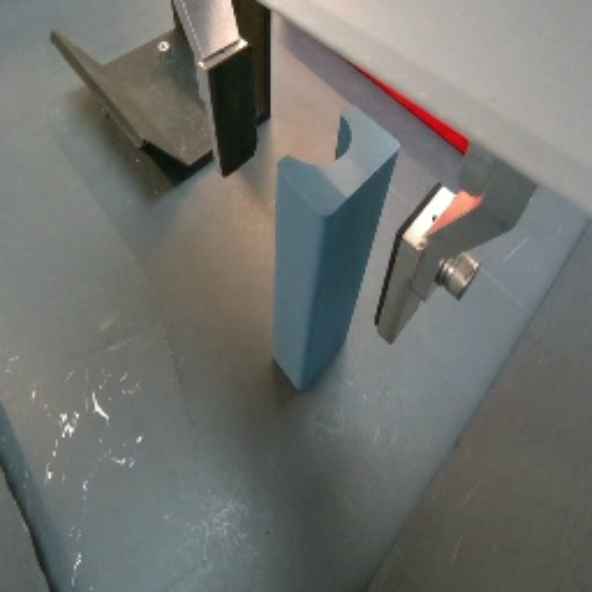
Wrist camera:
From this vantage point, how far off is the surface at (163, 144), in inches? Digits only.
9.3
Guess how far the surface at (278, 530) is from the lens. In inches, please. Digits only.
6.3
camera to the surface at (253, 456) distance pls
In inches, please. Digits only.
6.8
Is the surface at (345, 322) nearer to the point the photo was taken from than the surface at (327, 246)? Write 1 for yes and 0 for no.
0
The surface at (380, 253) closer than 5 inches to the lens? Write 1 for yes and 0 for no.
0
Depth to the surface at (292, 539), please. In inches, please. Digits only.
6.3
